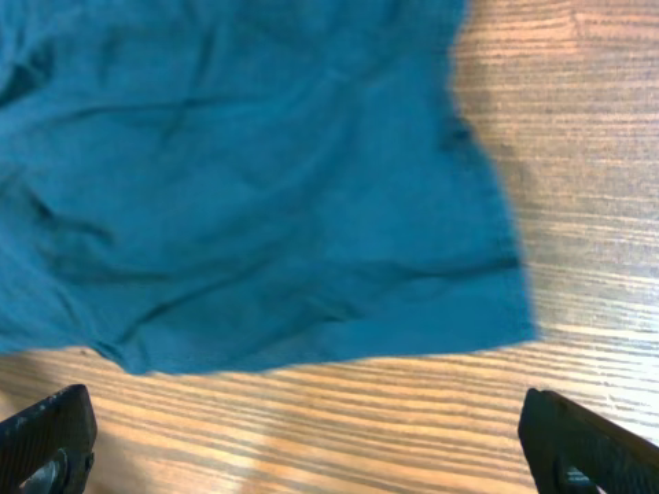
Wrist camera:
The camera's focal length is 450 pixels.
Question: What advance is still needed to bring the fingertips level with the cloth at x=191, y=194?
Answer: 6.5 in

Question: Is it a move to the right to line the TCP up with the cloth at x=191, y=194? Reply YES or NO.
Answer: NO

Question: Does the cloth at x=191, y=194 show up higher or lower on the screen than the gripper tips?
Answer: higher

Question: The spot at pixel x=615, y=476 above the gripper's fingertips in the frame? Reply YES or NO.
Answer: NO

